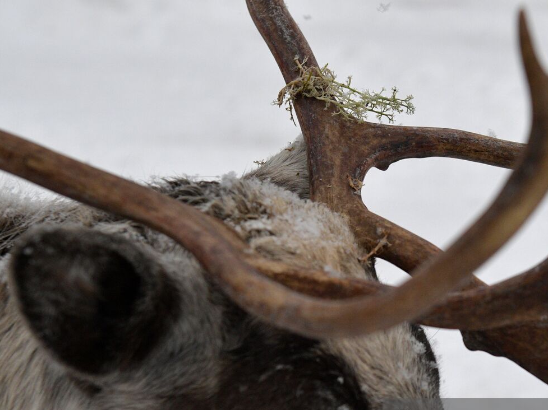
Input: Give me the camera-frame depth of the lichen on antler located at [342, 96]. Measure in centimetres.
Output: around 69.9 centimetres
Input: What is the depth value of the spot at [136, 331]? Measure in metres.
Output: around 0.515 metres
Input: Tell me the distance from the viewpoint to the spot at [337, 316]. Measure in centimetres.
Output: around 43.7 centimetres
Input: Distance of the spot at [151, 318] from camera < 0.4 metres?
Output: no
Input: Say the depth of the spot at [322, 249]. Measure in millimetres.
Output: around 578 millimetres
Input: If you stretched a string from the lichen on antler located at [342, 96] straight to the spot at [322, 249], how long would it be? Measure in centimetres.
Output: around 15.8 centimetres
